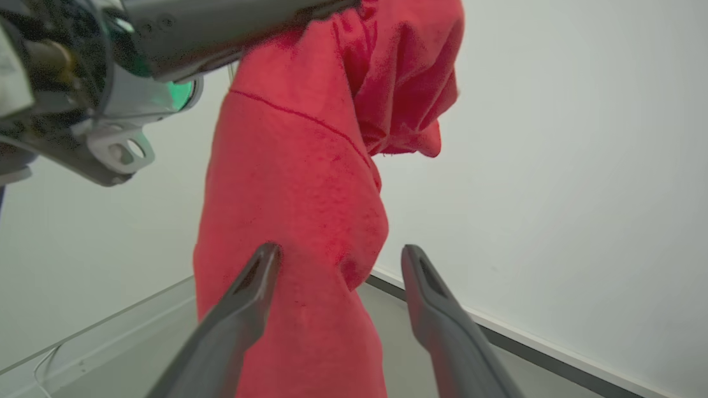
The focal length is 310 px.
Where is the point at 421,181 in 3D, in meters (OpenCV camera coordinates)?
(0.140, -0.034, 0.654)

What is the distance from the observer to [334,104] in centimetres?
10.5

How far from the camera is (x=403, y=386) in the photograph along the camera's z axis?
1.824 feet

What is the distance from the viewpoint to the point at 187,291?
2.574ft

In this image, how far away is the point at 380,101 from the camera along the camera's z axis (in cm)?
11.3

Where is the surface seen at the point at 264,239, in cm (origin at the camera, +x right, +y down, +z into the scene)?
(-3.4, 1.6, 11.3)

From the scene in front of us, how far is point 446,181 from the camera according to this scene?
61.8 centimetres

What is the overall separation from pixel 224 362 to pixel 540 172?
22.20 inches

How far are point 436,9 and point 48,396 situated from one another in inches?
34.39

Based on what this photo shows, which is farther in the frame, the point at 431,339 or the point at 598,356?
the point at 598,356

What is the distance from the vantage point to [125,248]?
0.634 meters

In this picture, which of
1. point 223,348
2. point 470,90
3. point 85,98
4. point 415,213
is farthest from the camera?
point 415,213

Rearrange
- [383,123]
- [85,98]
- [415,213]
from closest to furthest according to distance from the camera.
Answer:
[85,98], [383,123], [415,213]

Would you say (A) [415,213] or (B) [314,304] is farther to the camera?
(A) [415,213]

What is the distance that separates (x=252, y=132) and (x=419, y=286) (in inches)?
2.93

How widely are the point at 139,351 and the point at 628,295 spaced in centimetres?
94.3

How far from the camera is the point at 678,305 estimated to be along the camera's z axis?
0.448 meters

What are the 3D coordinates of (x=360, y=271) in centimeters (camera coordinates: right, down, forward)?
(0.2, 2.9, 11.9)

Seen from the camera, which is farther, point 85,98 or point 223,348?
point 85,98

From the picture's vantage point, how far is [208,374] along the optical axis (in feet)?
0.194

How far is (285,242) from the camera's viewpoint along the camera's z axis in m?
0.110

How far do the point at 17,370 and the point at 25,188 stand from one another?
1.190 feet

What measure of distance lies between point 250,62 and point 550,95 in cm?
50.5
